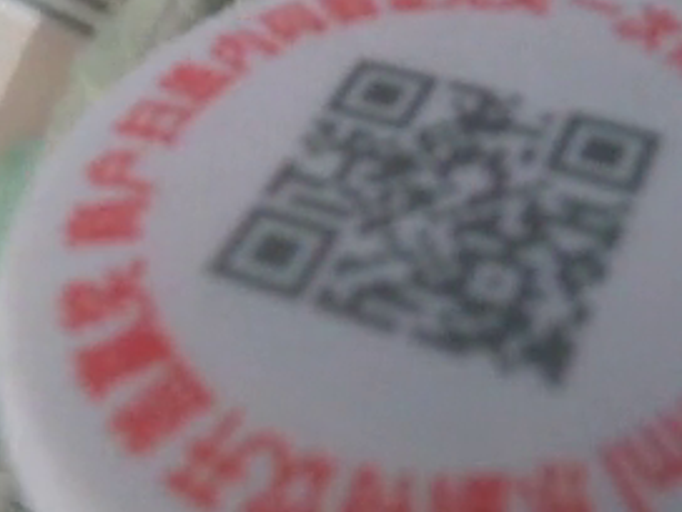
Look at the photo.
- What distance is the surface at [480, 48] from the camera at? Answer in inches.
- Approximately 2.6 inches.
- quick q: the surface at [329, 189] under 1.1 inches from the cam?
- no
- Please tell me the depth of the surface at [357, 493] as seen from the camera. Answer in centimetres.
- 5.0 centimetres, roughly.
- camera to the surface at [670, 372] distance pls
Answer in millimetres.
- The camera is 53 millimetres from the surface at [670, 372].
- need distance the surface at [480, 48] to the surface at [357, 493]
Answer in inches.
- About 1.3 inches.
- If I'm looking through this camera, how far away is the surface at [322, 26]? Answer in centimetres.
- It's about 7.0 centimetres away.
